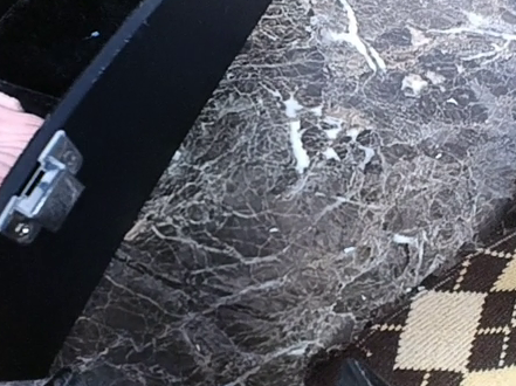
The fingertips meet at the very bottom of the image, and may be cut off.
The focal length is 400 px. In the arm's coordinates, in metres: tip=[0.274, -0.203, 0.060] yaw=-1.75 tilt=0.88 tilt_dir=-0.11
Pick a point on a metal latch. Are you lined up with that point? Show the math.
Metal latch: pixel (46, 200)
Going straight down, the gripper lands at: (223, 377)
Error right in the image ~ -0.038 m
Error up in the image ~ 0.043 m
Image right, in the arm's axes = (cos(yaw), sin(yaw)) = (cos(-1.75), sin(-1.75)) = (-0.178, -0.984)
Image up, in the arm's axes = (-sin(yaw), cos(yaw)) = (0.984, -0.178)
Move = error right * image right + error up * image up = -0.038 * (-0.178, -0.984) + 0.043 * (0.984, -0.178) = (0.049, 0.030) m
New position = tip + move = (0.274, -0.203) + (0.049, 0.030) = (0.323, -0.173) m
Length of the move = sqrt(0.049**2 + 0.030**2) = 0.057 m
Lined up (within 0.02 m)? 0.057 >= 0.02, so no
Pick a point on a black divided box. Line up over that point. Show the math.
Black divided box: pixel (105, 9)
Going straight down, the gripper lands at: (223, 377)
Error right in the image ~ -0.058 m
Error up in the image ~ 0.182 m
Image right, in the arm's axes = (cos(yaw), sin(yaw)) = (cos(-1.75), sin(-1.75)) = (-0.178, -0.984)
Image up, in the arm's axes = (-sin(yaw), cos(yaw)) = (0.984, -0.178)
Move = error right * image right + error up * image up = -0.058 * (-0.178, -0.984) + 0.182 * (0.984, -0.178) = (0.189, 0.025) m
New position = tip + move = (0.274, -0.203) + (0.189, 0.025) = (0.463, -0.178) m
Length of the move = sqrt(0.189**2 + 0.025**2) = 0.191 m
Lined up before the move (within 0.02 m)? 0.191 >= 0.02, so no
